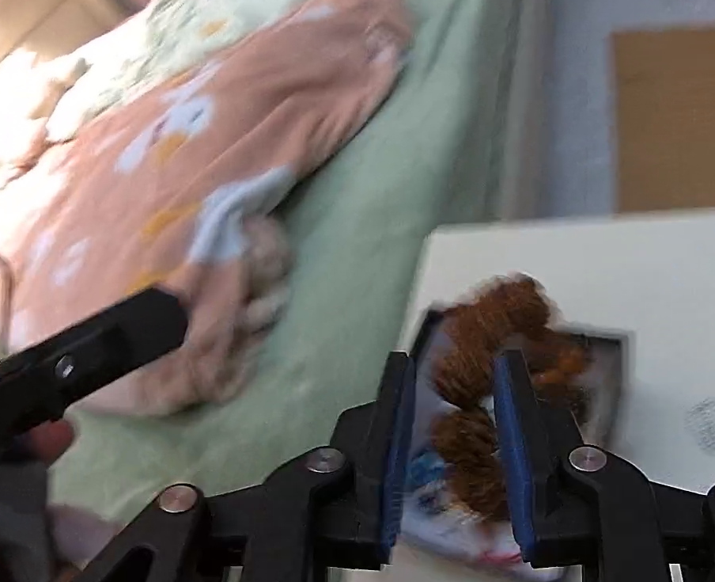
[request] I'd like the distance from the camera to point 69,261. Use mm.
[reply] In this image, the depth of point 69,261 is roughly 506 millimeters.
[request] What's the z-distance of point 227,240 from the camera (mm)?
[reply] The distance between the lens and point 227,240 is 385 millimeters.
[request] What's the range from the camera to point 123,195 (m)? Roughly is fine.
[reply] The range from the camera to point 123,195 is 0.51 meters.
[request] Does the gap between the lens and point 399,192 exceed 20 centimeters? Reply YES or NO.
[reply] YES
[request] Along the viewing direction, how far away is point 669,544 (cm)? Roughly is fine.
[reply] From the viewpoint of this photo, point 669,544 is 6 centimeters away.
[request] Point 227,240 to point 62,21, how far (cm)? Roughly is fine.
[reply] The 3D distance between point 227,240 and point 62,21 comes to 222 centimeters.
